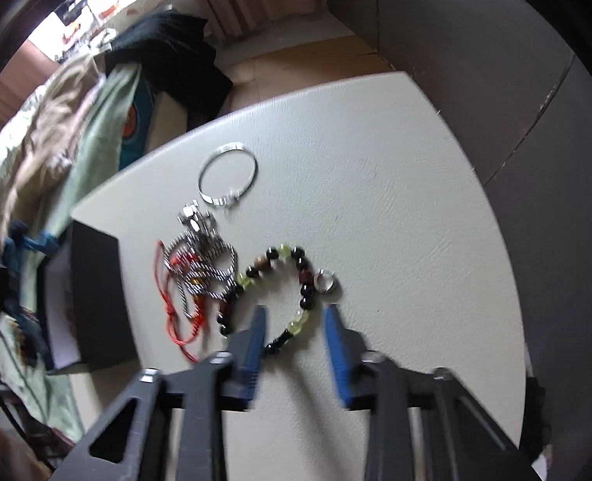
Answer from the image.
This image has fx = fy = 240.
Camera distance of point x=281, y=194, in mm? Roughly is fine.

157

I want to know how far point x=492, y=261 is from the camera. Give it in mm. Roughly is fine.

110

From where this photo was taken, how far away is point x=487, y=343, in mm? Roughly is fine.

98

Would you say point x=177, y=305 sits under 300 mm away from the camera?

yes

Which is nearer in depth, point x=165, y=202 or point x=144, y=92?

point x=165, y=202

